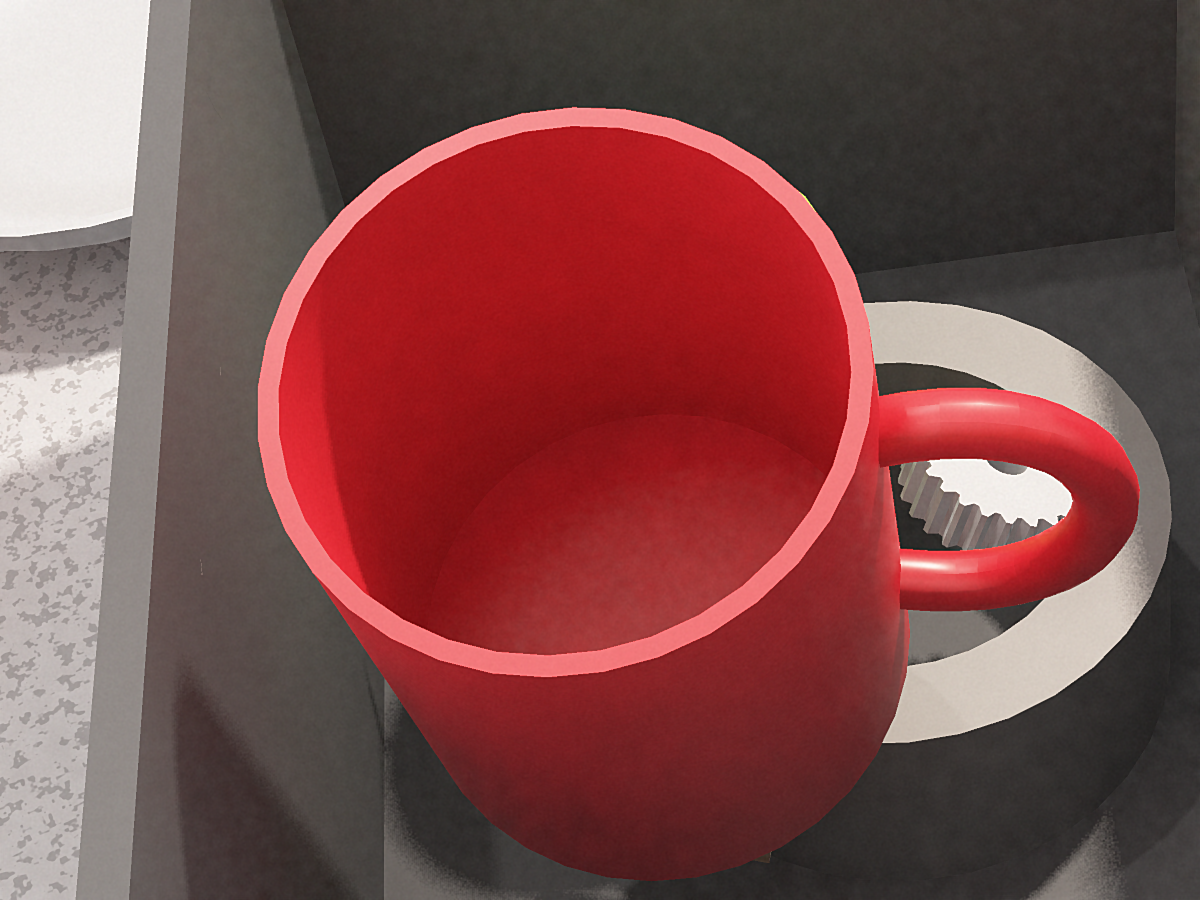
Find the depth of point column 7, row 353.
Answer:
Around 27.1 inches.
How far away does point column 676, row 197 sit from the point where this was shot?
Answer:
Around 16.5 inches.
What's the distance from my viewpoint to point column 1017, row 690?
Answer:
Around 20.6 inches.
